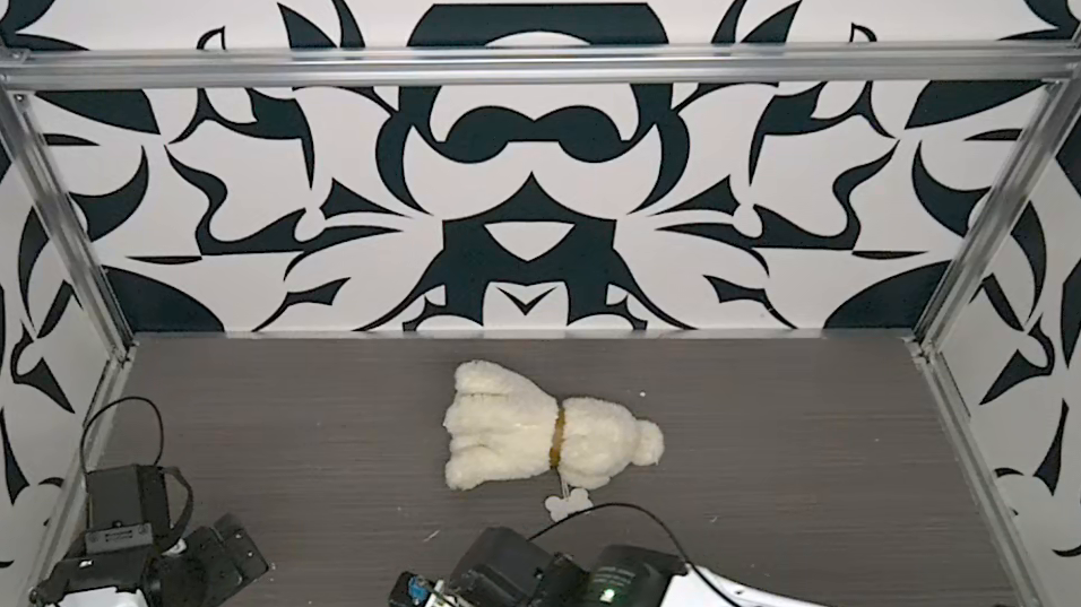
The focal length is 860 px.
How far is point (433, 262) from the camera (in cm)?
118.6
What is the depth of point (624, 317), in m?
1.259
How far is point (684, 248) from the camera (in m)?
1.163
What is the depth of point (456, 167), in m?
1.065
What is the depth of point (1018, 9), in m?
0.918
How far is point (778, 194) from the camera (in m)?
1.104
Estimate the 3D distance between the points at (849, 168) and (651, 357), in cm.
35.8
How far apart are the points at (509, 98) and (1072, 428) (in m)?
0.754
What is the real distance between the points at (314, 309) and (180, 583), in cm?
60.2
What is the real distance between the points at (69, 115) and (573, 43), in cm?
58.7
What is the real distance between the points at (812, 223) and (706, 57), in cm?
29.5
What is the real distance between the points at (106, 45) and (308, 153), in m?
0.242
